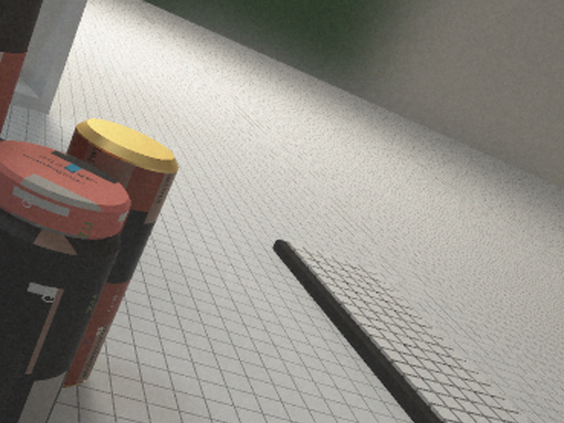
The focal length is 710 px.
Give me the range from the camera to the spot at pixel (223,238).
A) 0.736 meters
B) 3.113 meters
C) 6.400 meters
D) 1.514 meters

A)

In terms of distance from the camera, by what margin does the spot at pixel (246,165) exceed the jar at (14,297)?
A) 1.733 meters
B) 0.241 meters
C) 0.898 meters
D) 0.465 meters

C)

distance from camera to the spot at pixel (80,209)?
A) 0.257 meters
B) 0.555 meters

A)

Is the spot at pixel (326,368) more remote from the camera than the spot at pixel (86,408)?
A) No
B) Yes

B)

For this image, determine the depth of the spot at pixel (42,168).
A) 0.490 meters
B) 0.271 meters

B)

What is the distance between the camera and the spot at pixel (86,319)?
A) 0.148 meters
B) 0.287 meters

B)

